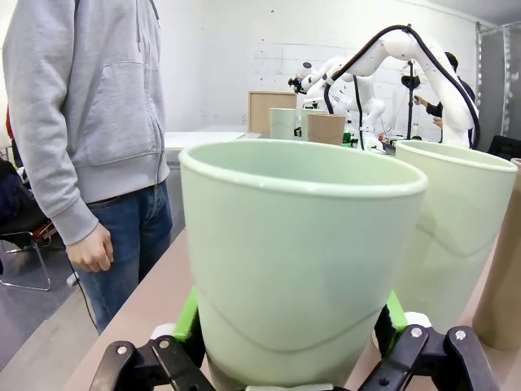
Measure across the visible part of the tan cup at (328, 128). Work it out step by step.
Real span ≈ 7.8 cm
Endpoints: (308, 126), (343, 131)
Span in pixels = √((343 − 308)² + (131 − 126)²) = 35 px
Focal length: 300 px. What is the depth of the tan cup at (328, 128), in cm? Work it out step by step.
Distance from the camera = focal length × real span ÷ span in pixels = 300 × 7.8 ÷ 35 = 66.9 cm
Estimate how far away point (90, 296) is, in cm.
60.1
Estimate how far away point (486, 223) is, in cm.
13.9
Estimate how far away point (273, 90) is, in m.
3.49
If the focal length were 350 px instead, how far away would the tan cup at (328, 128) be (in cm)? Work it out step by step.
Distance from the camera = focal length × real span ÷ span in pixels = 350 × 7.8 ÷ 35 = 78.0 cm
